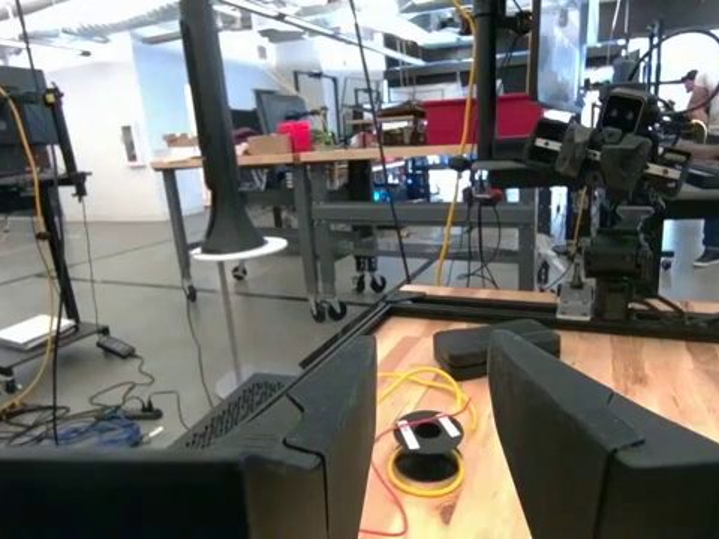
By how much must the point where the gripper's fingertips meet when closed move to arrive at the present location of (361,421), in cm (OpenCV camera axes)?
(-1.6, 0.7, -2.1)

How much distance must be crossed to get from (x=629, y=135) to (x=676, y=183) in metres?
0.076

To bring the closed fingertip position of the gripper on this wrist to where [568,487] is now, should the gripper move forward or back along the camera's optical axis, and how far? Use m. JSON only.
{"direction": "back", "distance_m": 0.041}

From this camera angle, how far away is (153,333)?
9.550 ft

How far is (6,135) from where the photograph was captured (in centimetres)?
225.4

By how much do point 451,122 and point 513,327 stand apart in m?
1.698

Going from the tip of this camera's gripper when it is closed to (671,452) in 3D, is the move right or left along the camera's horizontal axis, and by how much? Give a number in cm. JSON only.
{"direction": "right", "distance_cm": 2.1}

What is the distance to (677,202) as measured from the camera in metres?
0.980

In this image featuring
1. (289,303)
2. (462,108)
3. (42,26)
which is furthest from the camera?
(42,26)

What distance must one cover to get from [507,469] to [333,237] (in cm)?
251.5

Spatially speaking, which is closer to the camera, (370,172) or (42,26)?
(370,172)

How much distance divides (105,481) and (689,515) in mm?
51

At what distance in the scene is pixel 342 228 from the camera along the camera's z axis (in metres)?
2.998

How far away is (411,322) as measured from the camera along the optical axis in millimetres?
827

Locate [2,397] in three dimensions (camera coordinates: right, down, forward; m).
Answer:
(-1.618, 0.582, 2.261)

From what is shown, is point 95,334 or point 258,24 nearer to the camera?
point 95,334

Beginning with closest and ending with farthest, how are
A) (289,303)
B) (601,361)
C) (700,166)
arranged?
(601,361), (700,166), (289,303)

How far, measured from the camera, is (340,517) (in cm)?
7.4

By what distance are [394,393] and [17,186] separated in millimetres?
2415

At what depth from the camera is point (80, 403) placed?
2144 millimetres

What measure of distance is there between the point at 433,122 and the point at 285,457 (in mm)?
2329

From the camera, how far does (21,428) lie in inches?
77.79

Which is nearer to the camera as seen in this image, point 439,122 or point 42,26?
point 439,122

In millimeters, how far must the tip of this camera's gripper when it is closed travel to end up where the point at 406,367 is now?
578

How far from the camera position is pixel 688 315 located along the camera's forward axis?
0.710m

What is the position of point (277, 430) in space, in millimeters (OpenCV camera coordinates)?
(-10, 21, 63)

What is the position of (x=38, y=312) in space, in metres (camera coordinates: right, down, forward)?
(-1.918, 0.256, 2.981)
